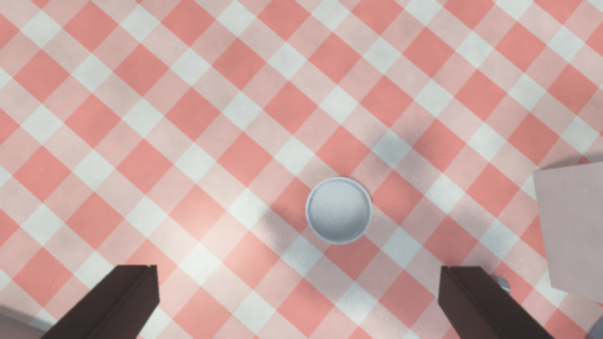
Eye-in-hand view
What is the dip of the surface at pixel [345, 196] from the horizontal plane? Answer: 0 degrees
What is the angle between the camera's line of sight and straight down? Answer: 6 degrees
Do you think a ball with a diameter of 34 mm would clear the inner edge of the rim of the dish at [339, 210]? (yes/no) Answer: yes
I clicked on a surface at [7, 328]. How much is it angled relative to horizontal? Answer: 90 degrees
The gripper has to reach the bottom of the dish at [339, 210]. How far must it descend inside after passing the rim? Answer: 13 mm
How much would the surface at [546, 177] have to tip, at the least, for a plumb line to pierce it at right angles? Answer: 90 degrees
